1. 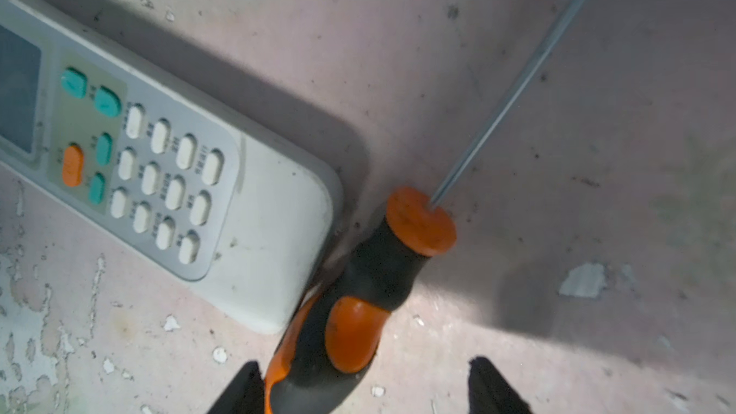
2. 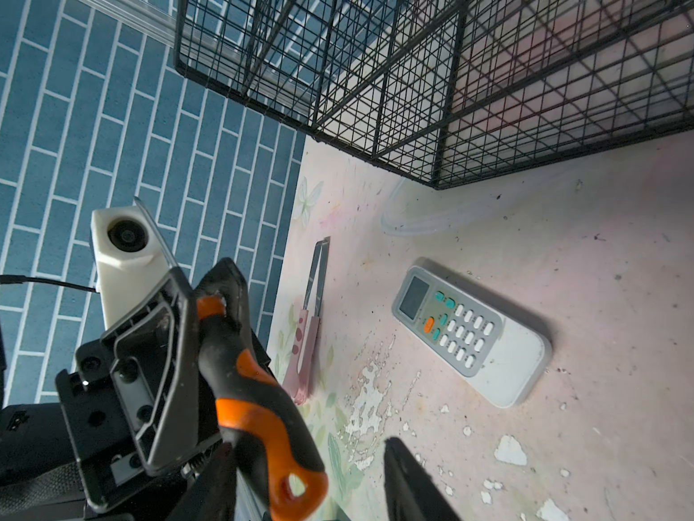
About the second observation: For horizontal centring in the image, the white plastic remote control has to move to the left.
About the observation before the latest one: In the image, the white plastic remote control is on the left.
